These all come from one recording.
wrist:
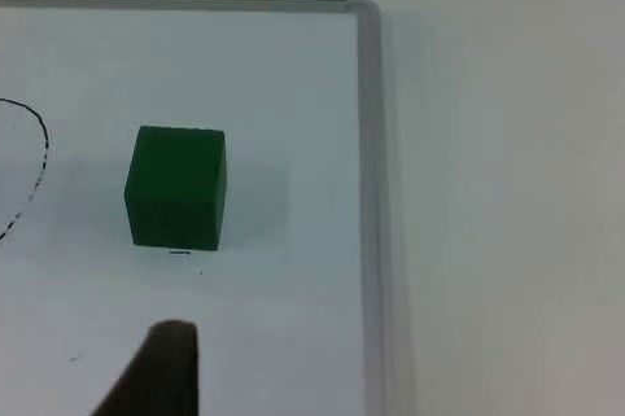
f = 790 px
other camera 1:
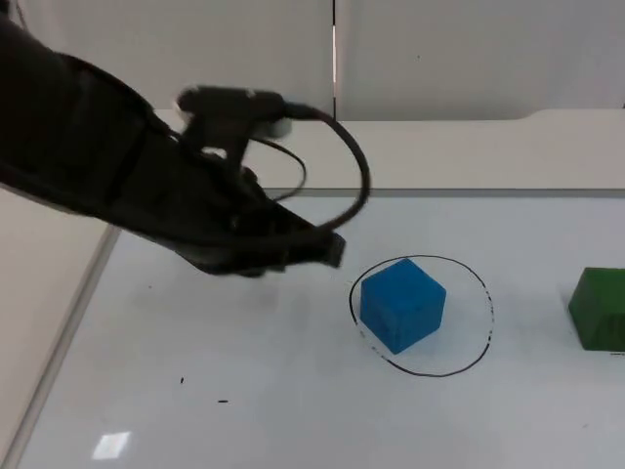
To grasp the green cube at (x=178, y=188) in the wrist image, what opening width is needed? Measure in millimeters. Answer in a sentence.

I'd put it at 52 mm.

